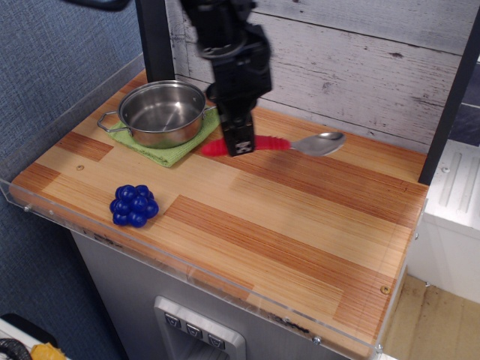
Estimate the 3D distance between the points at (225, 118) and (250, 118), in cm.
2.2
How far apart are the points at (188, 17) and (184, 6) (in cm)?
1.2
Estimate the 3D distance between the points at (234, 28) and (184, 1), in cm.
4.0
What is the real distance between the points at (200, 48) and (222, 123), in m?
0.064
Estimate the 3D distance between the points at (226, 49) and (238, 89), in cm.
4.0
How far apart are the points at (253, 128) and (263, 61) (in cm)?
5.8
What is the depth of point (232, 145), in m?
0.411
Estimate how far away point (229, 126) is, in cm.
38.4
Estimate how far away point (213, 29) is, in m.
0.336
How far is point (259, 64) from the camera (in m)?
0.362
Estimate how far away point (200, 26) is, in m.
0.338
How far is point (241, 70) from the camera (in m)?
0.362
